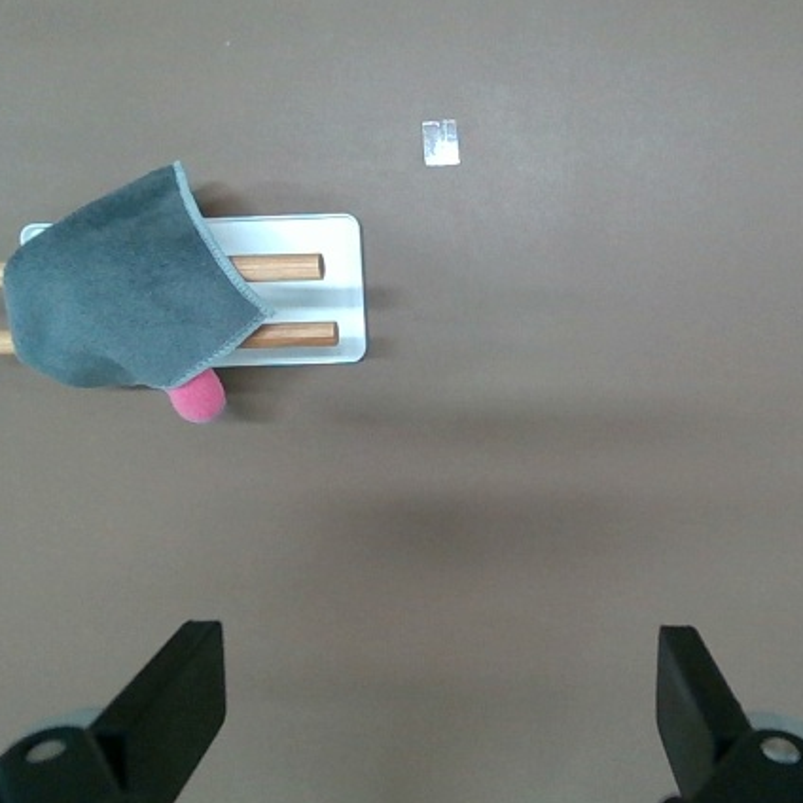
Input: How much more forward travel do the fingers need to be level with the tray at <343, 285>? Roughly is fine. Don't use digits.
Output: Thirty-seven centimetres.
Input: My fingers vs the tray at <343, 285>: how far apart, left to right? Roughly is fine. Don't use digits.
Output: Ten centimetres to the left.
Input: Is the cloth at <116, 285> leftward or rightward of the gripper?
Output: Left.
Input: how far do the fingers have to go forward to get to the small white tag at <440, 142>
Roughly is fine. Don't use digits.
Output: Thirty-seven centimetres.
